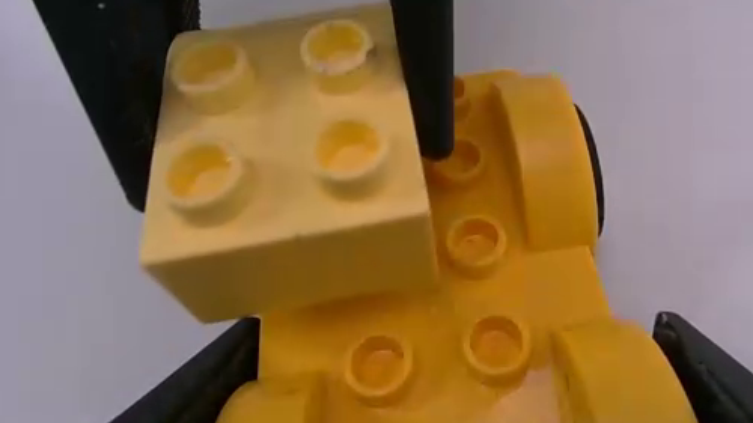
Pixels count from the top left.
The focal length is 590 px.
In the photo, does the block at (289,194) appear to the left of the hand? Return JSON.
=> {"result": true}
